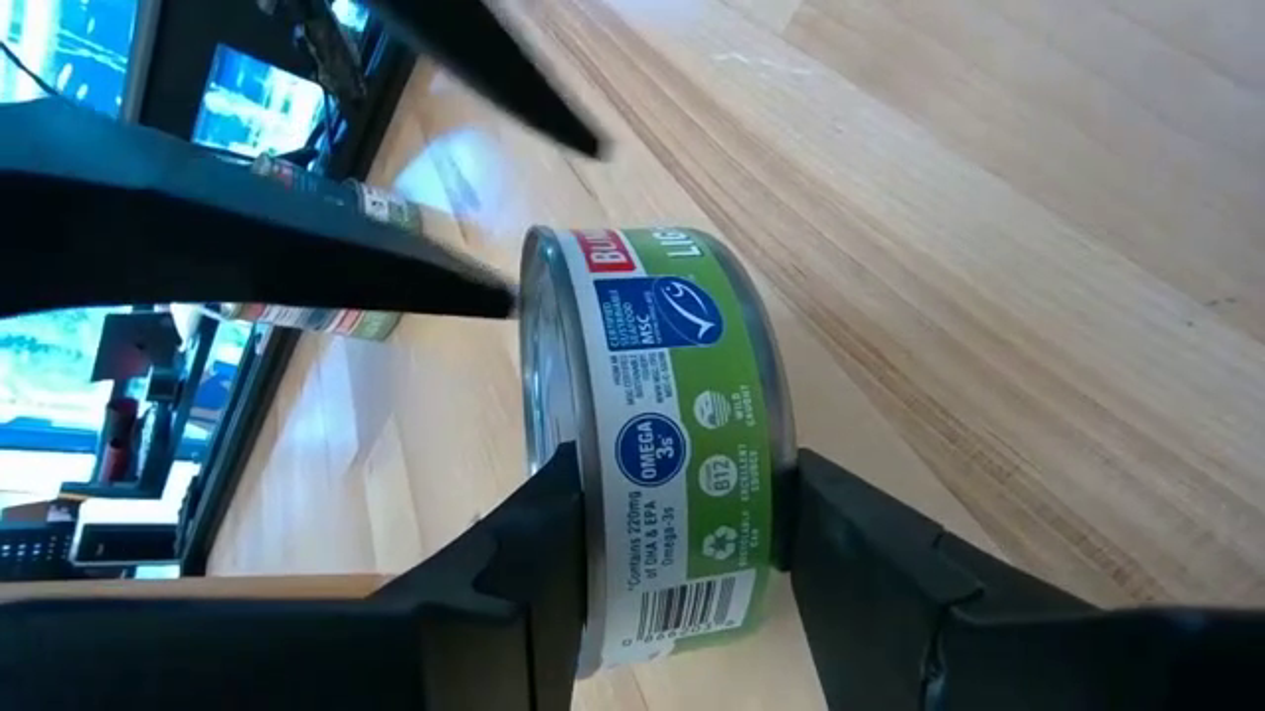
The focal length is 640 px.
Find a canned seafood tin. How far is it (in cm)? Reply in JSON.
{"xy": [653, 372], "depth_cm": 9.3}
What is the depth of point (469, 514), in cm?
24.6
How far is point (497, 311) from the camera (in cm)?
10.6
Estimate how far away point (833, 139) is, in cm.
14.9
